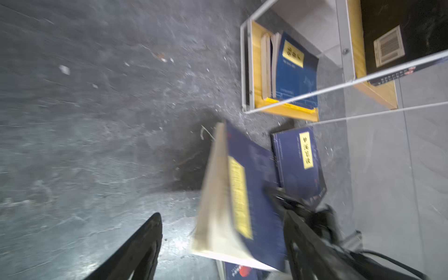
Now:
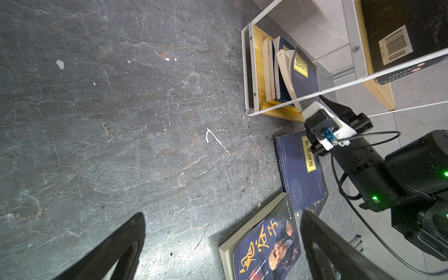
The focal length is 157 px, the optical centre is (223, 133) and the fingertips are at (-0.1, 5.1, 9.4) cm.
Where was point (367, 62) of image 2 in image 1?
[356, 65]
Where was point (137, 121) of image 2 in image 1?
[135, 120]
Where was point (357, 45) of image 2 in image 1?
[346, 48]
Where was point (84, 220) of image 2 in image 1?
[88, 207]
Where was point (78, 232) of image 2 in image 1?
[84, 217]
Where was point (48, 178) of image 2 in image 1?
[57, 171]
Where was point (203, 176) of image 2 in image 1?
[197, 170]
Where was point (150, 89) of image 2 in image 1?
[147, 89]
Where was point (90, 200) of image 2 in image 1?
[93, 191]
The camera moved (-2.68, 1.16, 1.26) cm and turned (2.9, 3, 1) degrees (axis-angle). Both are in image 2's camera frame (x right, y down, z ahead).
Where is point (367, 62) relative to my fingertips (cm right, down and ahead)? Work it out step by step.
In image 1: (356, 65)
Lens distortion: small
With the camera's turn undone = (356, 65) rotated by (-2.9, -3, -1) degrees = (339, 75)
Shift in x = 339 - 367 = -28 px
Pixels from centre = 339 - 223 = 116 px
Depth = (focal length * move right - pixels from centre * move ahead) / shift = (157 * (-2.68) - 116 * 1.26) / (-28) = (-420.76 - 146.16) / (-28) = -566.92 / (-28) = 20.2 cm
Right of the camera: about 18.5 cm
Down from the camera: about -8.5 cm
Offset = (right, down, depth) - fingertips = (18.5, -8.5, 20.2) - (-0.1, 5.1, 9.4) = (18.6, -13.6, 10.8) cm
Would closing now pinch that exact spot? no
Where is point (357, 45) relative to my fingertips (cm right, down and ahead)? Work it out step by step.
In image 1: (346, 48)
Lens distortion: small
With the camera's turn undone = (346, 48) rotated by (-2.9, -3, -1) degrees = (329, 59)
Shift in x = 329 - 357 = -28 px
Pixels from centre = 329 - 223 = 106 px
Depth = (focal length * move right - pixels from centre * move ahead) / shift = (157 * (-2.68) - 106 * 1.26) / (-28) = (-420.76 - 133.56) / (-28) = -554.32 / (-28) = 19.8 cm
Right of the camera: about 16.9 cm
Down from the camera: about -10.3 cm
Offset = (right, down, depth) - fingertips = (16.9, -10.3, 19.8) - (-0.1, 5.1, 9.4) = (17.0, -15.4, 10.4) cm
Would closing now pinch that exact spot? no
